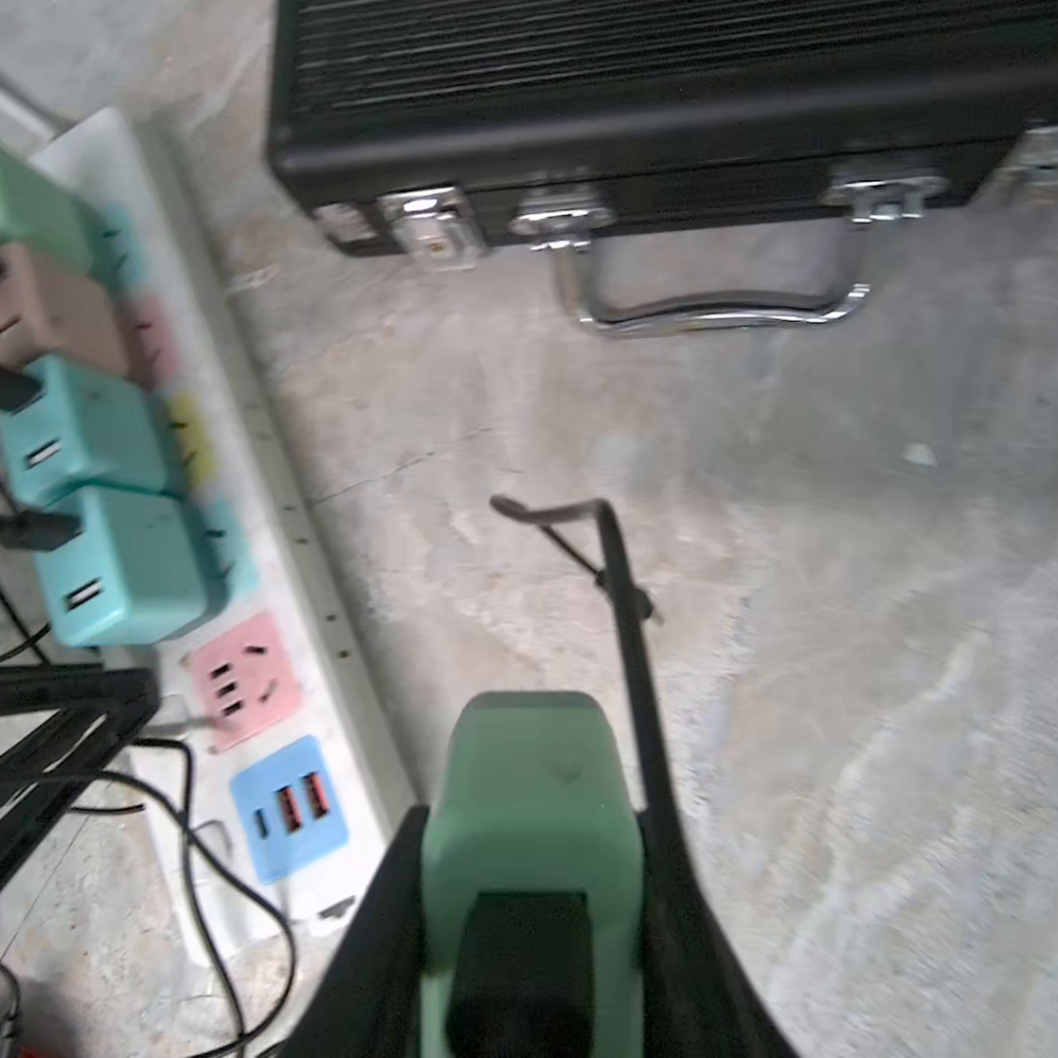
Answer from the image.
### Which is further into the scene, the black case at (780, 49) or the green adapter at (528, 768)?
the black case

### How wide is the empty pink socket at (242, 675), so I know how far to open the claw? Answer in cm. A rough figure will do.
approximately 3 cm

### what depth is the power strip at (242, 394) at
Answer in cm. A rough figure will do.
approximately 24 cm

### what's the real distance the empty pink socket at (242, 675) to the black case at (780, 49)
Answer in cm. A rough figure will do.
approximately 25 cm

